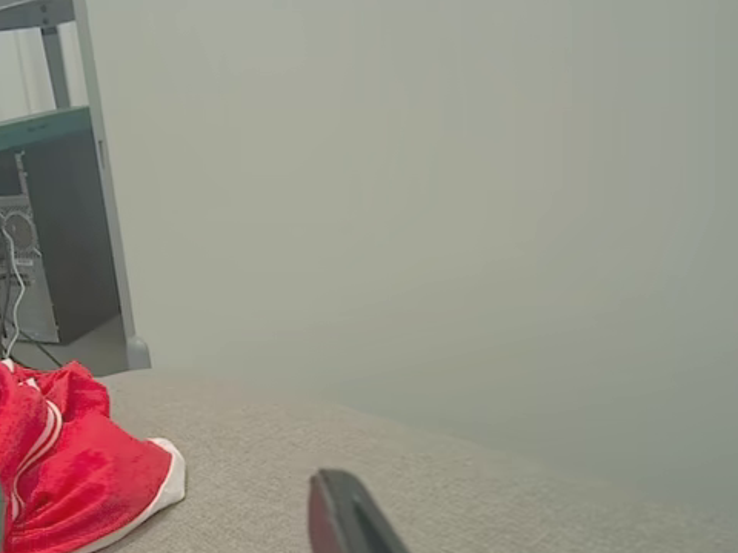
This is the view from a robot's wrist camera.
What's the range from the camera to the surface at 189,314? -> Close to 94.7 centimetres.
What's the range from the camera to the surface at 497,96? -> Close to 68.0 centimetres.
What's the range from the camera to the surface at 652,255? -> Close to 64.7 centimetres.
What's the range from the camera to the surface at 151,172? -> Close to 91.7 centimetres.
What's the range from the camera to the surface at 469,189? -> Close to 71.0 centimetres.
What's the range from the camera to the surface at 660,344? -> Close to 65.8 centimetres.
